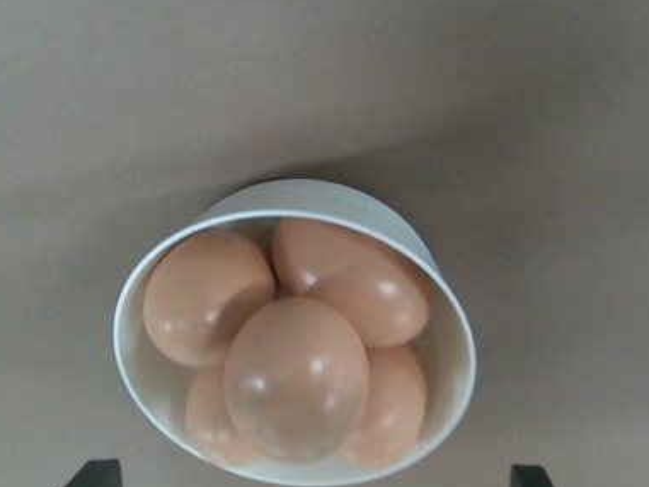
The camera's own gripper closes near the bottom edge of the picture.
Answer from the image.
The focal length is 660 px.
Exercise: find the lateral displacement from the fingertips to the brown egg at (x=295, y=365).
Left 0.009 metres.

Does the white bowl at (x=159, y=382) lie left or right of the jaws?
Left.

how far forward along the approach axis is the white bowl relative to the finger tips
0.074 metres.

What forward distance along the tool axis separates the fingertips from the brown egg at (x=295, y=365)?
0.024 metres.

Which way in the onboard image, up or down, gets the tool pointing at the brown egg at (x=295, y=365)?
Up.

